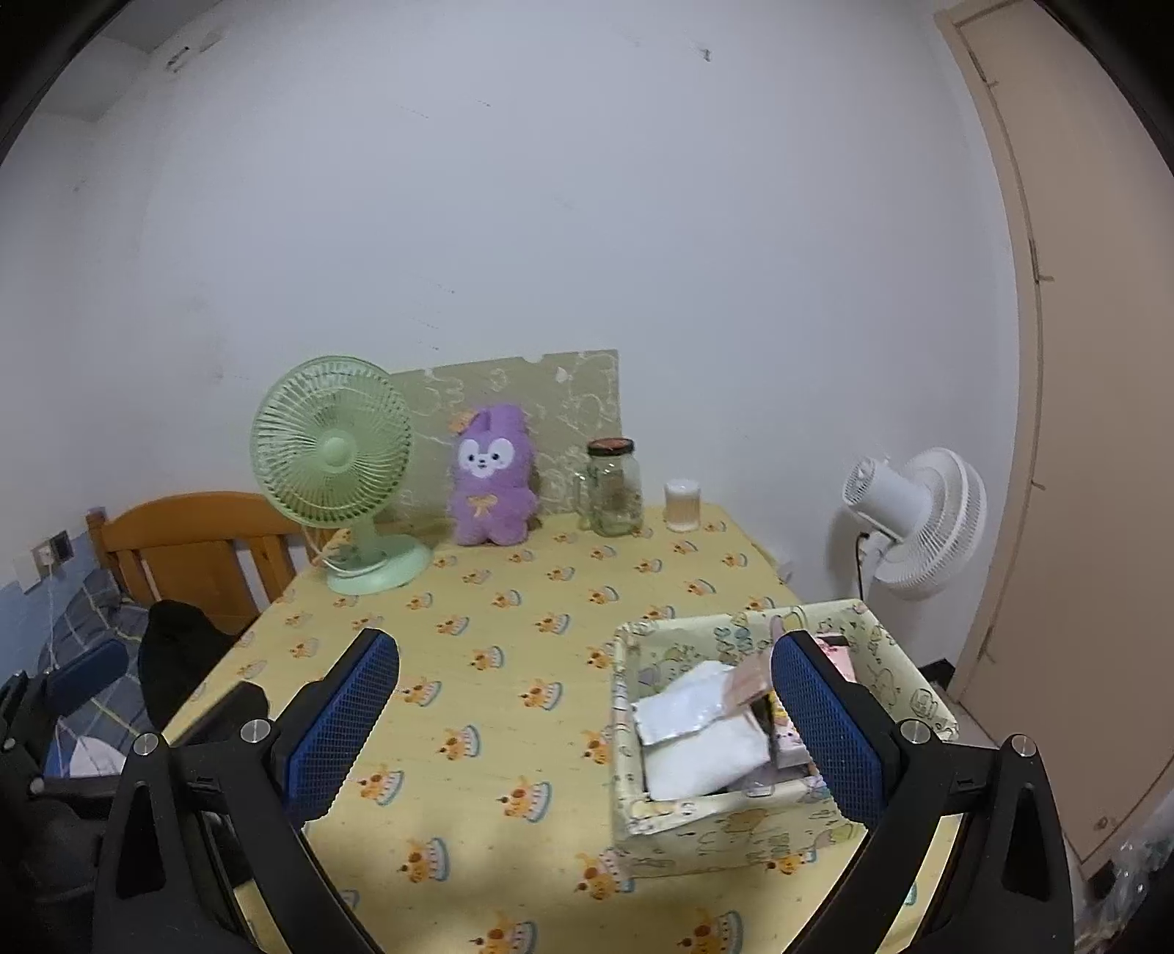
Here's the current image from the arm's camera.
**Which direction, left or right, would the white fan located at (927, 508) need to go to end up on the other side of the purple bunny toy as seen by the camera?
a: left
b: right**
a

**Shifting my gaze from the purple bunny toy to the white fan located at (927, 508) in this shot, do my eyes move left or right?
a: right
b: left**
a

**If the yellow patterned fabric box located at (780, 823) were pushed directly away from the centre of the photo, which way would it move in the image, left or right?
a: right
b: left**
a

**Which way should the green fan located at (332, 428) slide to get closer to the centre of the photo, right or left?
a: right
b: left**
a

